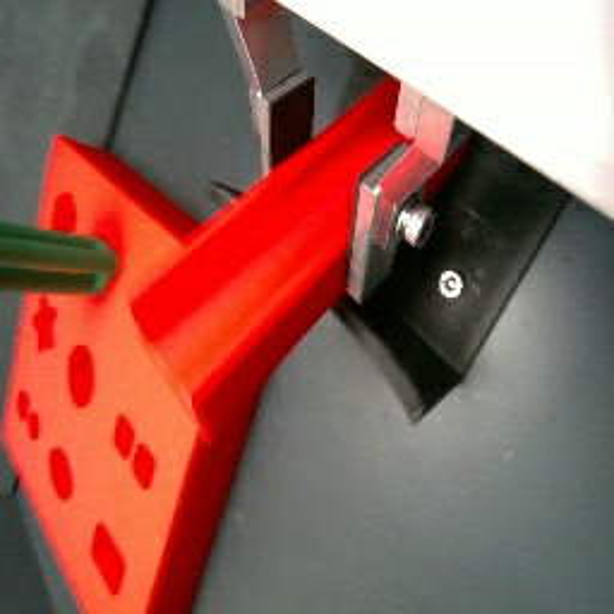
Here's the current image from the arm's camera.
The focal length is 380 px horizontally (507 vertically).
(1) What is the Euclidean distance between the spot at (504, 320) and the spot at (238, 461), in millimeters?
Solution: 182 millimeters
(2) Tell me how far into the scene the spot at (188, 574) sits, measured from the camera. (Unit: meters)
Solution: 0.265 meters
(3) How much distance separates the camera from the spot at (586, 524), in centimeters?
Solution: 15.9 centimeters
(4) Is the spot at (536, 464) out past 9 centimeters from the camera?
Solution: Yes
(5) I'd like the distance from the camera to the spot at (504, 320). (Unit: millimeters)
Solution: 176 millimeters
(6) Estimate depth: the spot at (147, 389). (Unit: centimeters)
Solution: 24.0 centimeters
